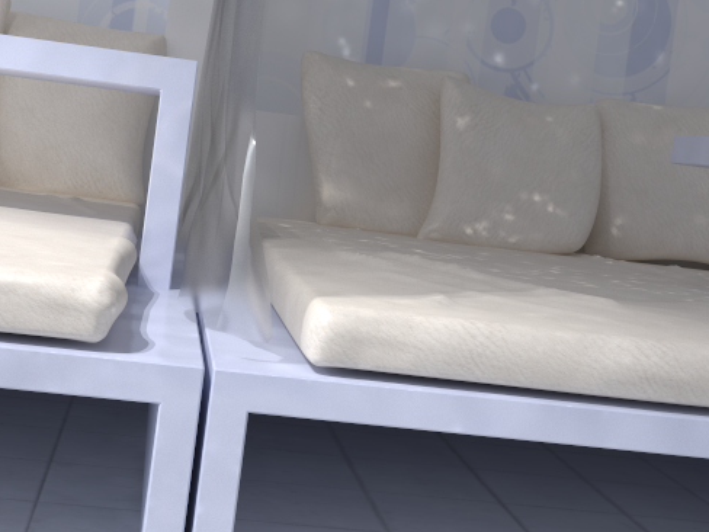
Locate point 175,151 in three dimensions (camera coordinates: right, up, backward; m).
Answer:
(-0.35, 0.22, -2.49)

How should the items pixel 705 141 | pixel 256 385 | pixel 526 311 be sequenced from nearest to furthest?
pixel 256 385
pixel 526 311
pixel 705 141

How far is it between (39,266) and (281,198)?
2.01 metres

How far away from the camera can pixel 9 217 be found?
252 cm

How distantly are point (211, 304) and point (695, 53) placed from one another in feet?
8.42

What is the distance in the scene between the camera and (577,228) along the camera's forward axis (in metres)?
3.58

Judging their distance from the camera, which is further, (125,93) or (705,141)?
(125,93)

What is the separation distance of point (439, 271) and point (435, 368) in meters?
0.61

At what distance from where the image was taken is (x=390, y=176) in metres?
3.67

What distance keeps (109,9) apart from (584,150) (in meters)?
1.47

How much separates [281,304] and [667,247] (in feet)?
6.19

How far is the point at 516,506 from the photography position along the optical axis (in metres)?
2.43

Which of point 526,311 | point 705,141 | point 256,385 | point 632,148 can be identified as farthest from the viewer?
point 632,148

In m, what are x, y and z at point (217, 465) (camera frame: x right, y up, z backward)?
(-0.18, -0.27, -1.75)

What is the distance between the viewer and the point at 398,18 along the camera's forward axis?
395cm

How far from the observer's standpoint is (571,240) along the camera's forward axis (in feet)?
11.7

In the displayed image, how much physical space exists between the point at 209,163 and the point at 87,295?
556 millimetres

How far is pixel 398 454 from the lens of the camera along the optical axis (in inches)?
107

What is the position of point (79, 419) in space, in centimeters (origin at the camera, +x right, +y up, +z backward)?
(-56, -31, -266)

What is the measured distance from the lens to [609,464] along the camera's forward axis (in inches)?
114

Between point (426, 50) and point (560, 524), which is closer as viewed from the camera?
point (560, 524)

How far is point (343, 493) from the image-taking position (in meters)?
2.36

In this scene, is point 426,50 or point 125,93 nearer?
point 125,93
